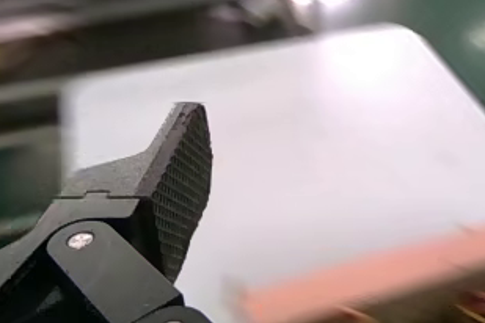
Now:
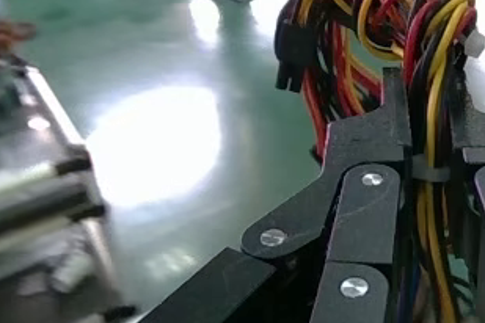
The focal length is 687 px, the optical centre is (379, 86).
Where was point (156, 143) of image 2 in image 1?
out of view
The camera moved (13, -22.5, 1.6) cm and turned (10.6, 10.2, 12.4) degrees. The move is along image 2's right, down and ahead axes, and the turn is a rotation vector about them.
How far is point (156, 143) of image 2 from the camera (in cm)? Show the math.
In image 1: out of view, so can't triangulate
Estimated depth ≈ 315.9 cm
